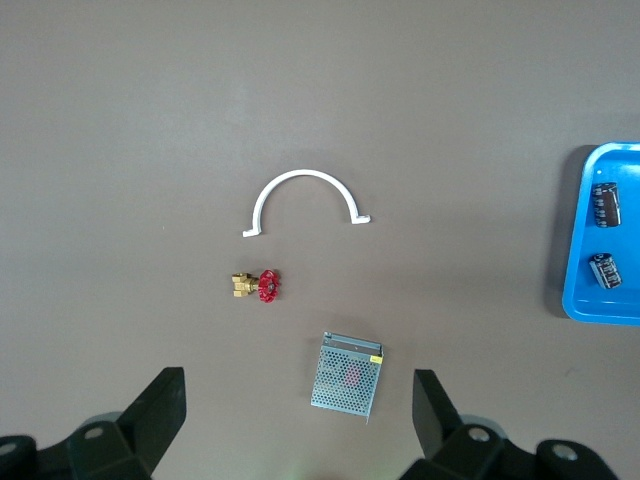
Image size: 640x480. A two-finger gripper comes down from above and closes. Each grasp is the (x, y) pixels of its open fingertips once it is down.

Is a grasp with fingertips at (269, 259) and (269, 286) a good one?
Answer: No

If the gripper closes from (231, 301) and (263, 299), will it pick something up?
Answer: No

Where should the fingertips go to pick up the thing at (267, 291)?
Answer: [[256, 282], [284, 283]]

